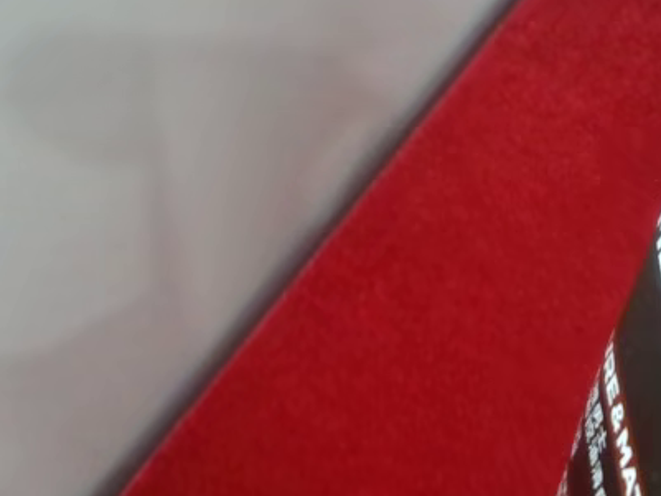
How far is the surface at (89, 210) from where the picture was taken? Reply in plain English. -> The surface at (89, 210) sits about 24 centimetres away.
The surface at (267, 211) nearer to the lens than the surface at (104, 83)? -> No
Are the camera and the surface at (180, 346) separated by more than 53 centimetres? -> No
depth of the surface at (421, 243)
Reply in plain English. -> 30 centimetres.
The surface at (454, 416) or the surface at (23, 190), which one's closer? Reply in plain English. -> That's the surface at (23, 190).
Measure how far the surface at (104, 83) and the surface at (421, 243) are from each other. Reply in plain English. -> It comes to 11 centimetres.
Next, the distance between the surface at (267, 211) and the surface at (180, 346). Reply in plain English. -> Somewhere around 5 centimetres.
